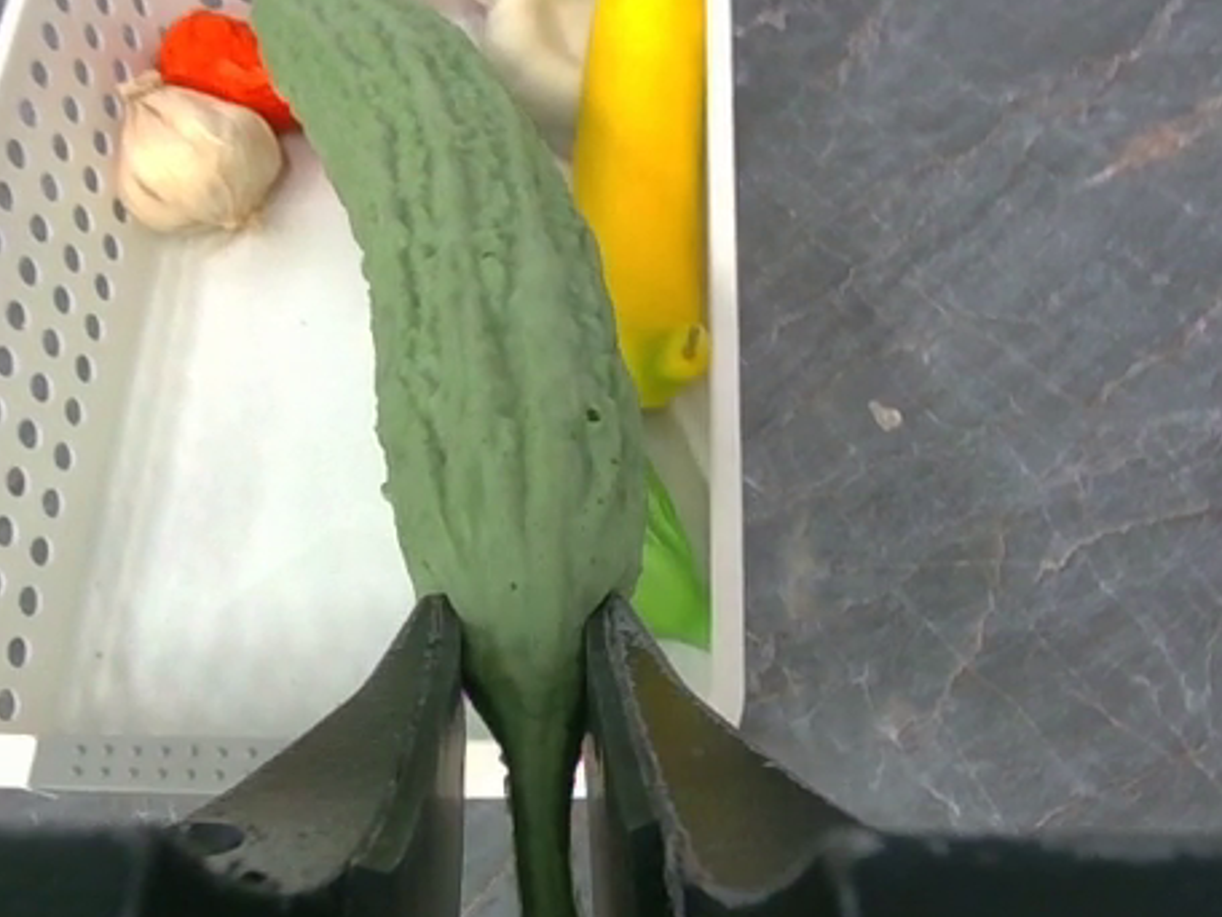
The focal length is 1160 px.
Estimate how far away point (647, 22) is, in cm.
31.7
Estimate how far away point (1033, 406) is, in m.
0.31
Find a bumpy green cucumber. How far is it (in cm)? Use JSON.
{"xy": [510, 408], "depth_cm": 14.2}
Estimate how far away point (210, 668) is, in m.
0.32
